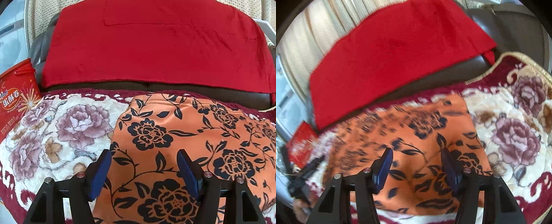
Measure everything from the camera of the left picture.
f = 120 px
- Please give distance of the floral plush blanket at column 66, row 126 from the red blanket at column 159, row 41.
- 0.392 m.
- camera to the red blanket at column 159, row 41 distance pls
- 0.365 m.
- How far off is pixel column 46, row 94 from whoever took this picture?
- 0.391 m.
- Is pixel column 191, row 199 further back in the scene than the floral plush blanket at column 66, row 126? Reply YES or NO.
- NO.
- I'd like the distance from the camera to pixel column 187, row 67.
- 0.365 m.
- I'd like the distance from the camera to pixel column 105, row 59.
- 0.395 m.
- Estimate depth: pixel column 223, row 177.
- 0.111 m.
